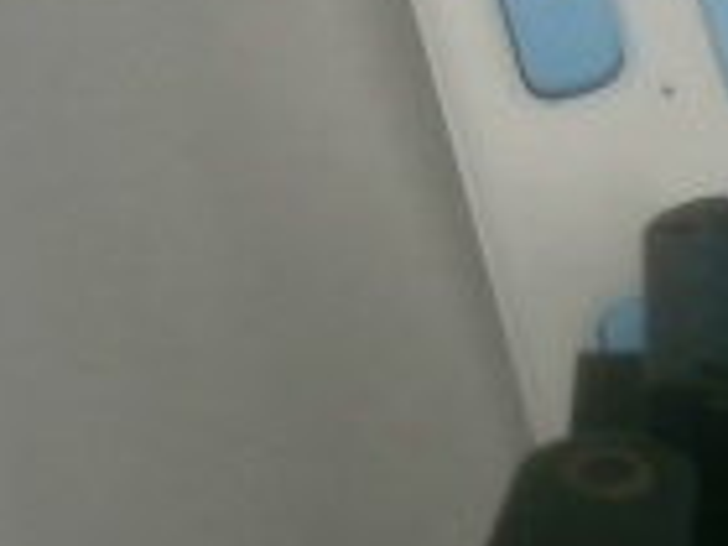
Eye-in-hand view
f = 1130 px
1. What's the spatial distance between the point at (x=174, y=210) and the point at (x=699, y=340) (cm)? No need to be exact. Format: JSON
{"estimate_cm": 10}
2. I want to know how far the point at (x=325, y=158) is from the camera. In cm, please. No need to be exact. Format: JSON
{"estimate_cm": 16}
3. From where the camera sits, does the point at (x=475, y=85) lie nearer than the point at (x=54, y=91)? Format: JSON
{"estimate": true}
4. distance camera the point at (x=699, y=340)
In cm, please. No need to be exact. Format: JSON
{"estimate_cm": 8}
